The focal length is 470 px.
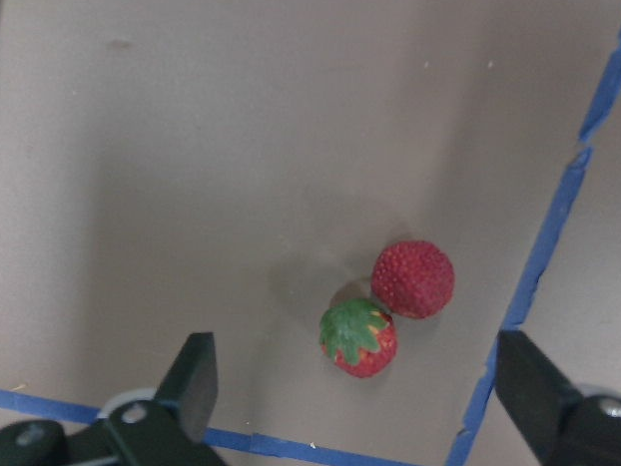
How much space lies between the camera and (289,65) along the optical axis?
17.7cm

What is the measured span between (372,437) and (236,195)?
0.441ft

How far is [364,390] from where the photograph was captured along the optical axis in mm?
218

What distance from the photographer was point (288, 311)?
0.206 metres

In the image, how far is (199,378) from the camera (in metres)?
0.126

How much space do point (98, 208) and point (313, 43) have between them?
10.7 cm

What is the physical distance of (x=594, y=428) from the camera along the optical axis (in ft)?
0.301

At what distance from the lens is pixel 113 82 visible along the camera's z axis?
17.7 centimetres

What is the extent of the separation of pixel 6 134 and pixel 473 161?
184 mm

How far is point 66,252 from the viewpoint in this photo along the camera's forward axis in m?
0.194

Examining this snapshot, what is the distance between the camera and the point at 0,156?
7.20 inches

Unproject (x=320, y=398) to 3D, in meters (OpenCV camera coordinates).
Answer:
(0.005, 0.078, 0.218)

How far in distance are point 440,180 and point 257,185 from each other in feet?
0.248

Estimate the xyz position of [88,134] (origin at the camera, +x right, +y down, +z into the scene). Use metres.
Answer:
(-0.086, -0.038, 0.182)

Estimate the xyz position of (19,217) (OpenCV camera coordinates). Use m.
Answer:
(-0.117, -0.006, 0.190)

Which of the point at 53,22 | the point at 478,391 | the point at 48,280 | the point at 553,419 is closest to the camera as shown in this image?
the point at 553,419

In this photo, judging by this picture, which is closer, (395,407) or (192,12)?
(192,12)

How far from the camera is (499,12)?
6.88 inches

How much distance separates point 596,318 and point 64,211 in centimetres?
23.8

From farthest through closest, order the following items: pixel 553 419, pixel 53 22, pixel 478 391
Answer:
1. pixel 478 391
2. pixel 53 22
3. pixel 553 419

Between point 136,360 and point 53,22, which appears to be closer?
point 53,22

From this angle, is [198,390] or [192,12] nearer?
[198,390]

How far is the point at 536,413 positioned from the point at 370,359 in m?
0.074
